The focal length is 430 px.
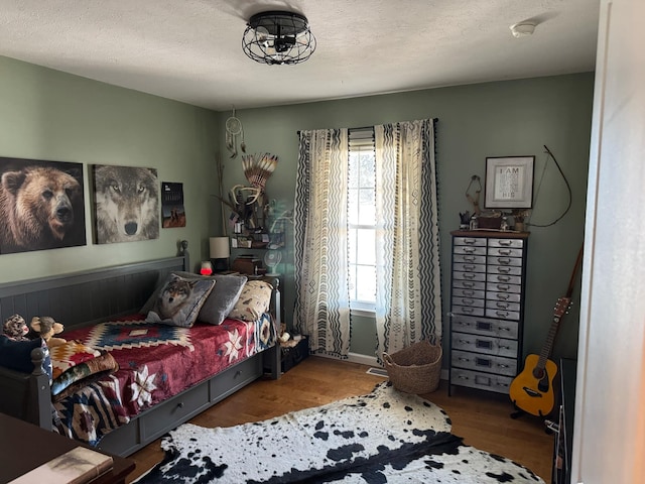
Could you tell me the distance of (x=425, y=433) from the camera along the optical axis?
2918mm

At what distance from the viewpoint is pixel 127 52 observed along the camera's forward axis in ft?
9.07

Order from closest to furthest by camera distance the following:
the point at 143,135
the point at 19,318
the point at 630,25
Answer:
the point at 630,25, the point at 19,318, the point at 143,135

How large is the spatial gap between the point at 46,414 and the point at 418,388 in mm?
2519

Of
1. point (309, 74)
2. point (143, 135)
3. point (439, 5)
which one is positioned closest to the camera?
point (439, 5)

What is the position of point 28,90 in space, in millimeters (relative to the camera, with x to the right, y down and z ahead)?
(-2017, -1041, 2979)

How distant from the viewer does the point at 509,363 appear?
3229 millimetres

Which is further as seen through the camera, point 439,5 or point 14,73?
point 14,73

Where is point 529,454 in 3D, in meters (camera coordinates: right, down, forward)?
(1.29, 1.32, 2.70)

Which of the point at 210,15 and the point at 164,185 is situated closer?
the point at 210,15

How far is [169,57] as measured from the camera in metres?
2.85

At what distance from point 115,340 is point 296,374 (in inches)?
62.6

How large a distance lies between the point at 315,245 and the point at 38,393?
8.55ft

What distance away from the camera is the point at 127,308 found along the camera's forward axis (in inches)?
147

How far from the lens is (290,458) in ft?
8.62

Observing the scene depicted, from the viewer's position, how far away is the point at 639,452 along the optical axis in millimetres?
410

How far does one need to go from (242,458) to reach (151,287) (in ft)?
6.24

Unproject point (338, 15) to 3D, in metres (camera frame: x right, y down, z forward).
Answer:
(0.08, -1.14, 2.19)

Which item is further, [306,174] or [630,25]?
[306,174]

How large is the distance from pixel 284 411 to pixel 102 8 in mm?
2759

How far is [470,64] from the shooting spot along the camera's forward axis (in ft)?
9.86

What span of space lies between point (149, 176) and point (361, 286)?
7.22 feet

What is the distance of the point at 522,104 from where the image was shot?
3.38 m
